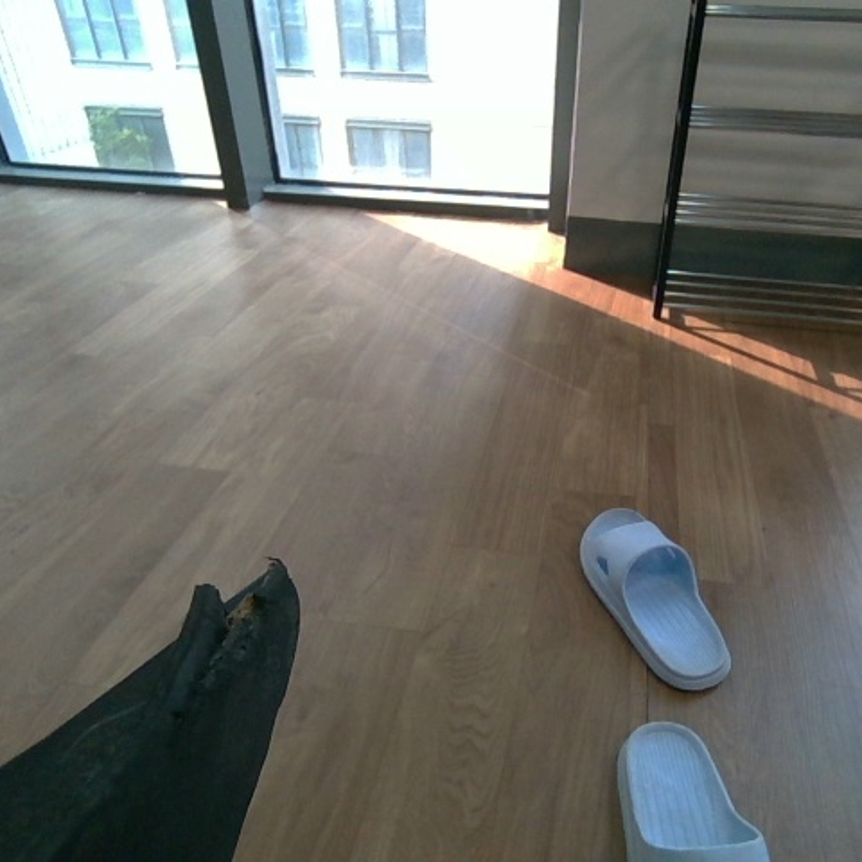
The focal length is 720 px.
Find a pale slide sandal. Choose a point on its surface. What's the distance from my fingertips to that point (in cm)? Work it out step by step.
Where the fingertips would meet: at (581, 591), depth ≈ 10.2 cm
Pale slide sandal: at (640, 573), depth ≈ 76.9 cm
Forward = object depth − fingertip depth = 76.9 − 10.2 = 66.7 cm
Right of the fingertips ≈ 12.1 cm
Down from the fingertips ≈ 12.1 cm
Straight-line distance = √(forward² + right² + down²) = √(66.7² + 12.1² + 12.1²) = 68.9 cm
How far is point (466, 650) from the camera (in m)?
0.721
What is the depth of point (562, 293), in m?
1.430
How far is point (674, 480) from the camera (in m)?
0.944
